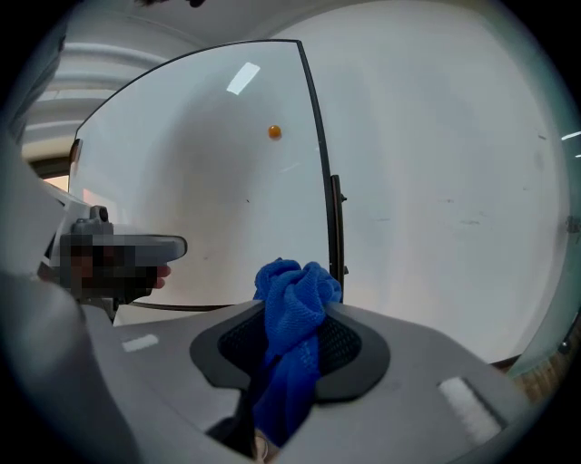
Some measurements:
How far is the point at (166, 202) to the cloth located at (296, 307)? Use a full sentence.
Taking depth into account, the point at (166, 202) and the cloth located at (296, 307) are 40.4cm apart.
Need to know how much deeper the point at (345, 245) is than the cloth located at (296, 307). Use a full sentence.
Taking the cloth located at (296, 307) as the reference, the point at (345, 245) is farther away by 28.7cm.
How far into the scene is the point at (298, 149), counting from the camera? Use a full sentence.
The picture puts the point at (298, 149) at a depth of 31.6cm.
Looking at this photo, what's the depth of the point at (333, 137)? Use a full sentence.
From the lens, the point at (333, 137) is about 32.6cm away.
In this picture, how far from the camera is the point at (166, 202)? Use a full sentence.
The z-distance from the camera to the point at (166, 202) is 28.0cm.
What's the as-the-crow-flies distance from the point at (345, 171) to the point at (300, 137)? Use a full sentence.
The distance separating the point at (345, 171) and the point at (300, 137) is roughly 15.2cm.
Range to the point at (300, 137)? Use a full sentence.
The picture puts the point at (300, 137) at a depth of 31.2cm.
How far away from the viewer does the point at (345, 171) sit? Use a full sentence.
The point at (345, 171) sits 34.5cm from the camera.
